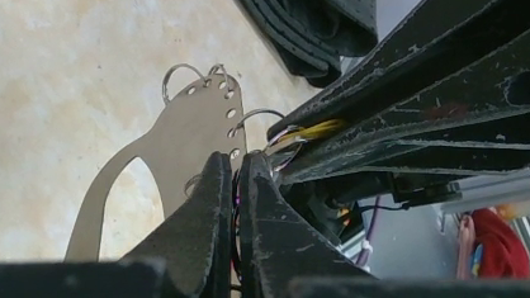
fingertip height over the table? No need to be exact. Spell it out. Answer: sixteen centimetres
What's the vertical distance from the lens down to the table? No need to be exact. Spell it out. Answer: twenty-four centimetres
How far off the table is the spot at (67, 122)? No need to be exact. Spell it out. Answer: zero centimetres
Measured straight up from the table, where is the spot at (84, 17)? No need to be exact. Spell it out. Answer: zero centimetres
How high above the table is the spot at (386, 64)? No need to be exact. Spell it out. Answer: twenty centimetres
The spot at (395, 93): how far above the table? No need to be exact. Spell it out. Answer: twenty centimetres
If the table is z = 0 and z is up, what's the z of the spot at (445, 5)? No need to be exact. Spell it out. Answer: twenty-two centimetres
